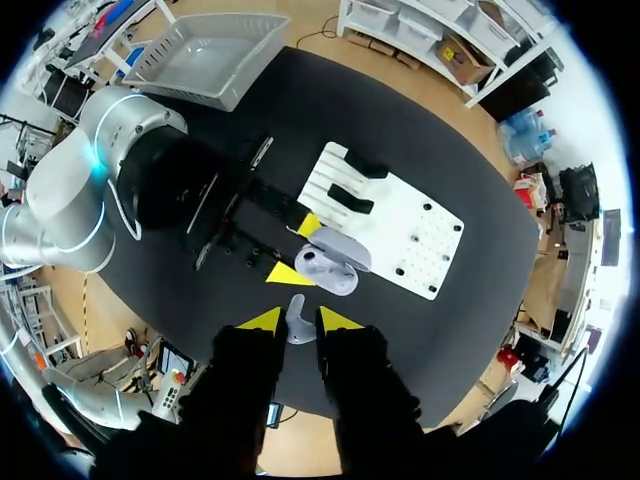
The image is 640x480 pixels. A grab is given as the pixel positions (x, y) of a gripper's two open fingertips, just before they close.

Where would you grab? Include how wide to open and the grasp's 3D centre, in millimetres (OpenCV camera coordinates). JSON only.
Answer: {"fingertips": [[341, 213], [353, 189]], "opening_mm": 41, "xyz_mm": [60, -48, 312]}

